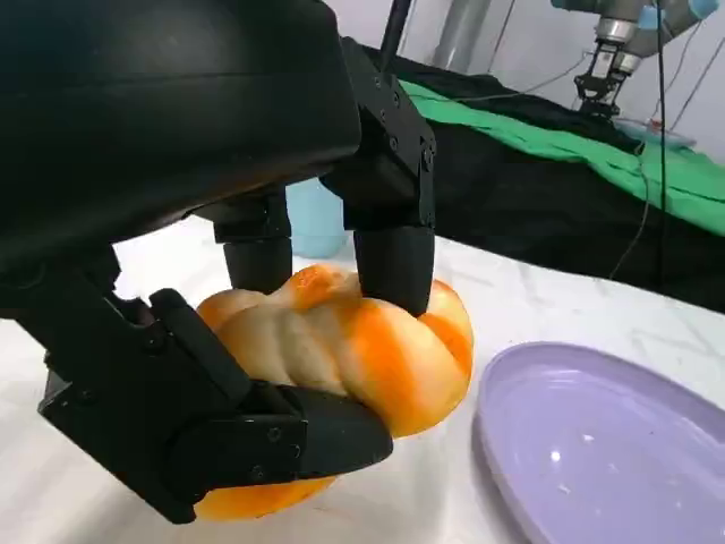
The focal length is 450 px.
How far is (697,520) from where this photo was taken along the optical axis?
23.1cm

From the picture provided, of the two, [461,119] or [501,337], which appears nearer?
[501,337]

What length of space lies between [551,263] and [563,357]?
440 mm

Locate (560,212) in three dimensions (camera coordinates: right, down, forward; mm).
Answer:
(289, -93, 671)

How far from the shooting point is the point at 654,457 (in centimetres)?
26.3

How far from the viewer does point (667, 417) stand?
29.0 centimetres

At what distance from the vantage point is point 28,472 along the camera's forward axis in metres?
0.174

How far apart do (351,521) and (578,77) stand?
44.35 inches

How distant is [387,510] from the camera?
19.9 centimetres

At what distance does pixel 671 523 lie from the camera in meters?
0.225

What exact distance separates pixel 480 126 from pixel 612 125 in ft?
1.718

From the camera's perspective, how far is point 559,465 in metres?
0.238

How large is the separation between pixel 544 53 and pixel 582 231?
3.883ft

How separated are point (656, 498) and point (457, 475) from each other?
0.368 feet

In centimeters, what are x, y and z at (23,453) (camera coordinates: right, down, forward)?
(-14.0, 7.4, 17.9)

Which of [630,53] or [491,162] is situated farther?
[630,53]

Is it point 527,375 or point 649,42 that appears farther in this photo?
point 649,42

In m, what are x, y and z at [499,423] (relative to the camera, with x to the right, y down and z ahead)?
(0.070, 0.081, 0.240)

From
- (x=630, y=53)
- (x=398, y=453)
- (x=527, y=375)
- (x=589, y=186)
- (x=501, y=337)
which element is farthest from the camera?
(x=630, y=53)

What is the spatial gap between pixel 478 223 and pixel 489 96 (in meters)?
0.414

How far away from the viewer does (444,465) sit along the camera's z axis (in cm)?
22.9

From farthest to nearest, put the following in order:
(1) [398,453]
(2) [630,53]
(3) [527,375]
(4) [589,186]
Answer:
1. (2) [630,53]
2. (4) [589,186]
3. (3) [527,375]
4. (1) [398,453]

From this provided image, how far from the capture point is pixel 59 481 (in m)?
0.173
